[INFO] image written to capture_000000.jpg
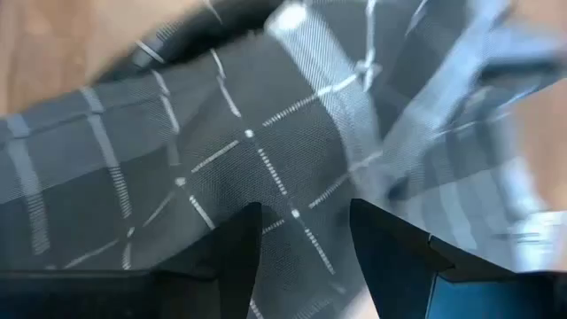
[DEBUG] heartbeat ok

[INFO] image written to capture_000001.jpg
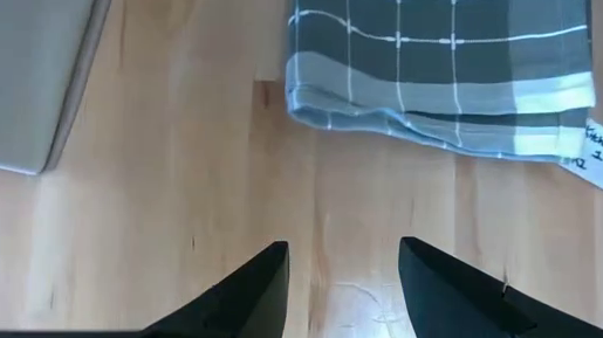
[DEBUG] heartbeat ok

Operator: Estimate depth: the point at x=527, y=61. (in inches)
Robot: 9.3 inches
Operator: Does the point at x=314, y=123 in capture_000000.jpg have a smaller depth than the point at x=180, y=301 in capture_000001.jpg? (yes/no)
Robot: yes
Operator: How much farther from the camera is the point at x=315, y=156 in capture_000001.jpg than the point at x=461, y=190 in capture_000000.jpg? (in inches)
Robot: 3.3 inches
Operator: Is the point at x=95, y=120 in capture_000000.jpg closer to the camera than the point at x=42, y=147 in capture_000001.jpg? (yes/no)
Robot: yes
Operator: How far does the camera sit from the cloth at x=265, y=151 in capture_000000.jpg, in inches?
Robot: 4.5 inches
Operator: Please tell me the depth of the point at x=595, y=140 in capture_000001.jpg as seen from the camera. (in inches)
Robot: 9.2 inches
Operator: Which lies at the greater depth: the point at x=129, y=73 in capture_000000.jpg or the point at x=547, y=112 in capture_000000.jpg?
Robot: the point at x=547, y=112 in capture_000000.jpg
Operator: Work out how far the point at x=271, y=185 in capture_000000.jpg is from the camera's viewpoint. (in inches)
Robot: 4.5 inches
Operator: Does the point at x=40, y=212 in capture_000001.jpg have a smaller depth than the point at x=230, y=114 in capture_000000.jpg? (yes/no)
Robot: no
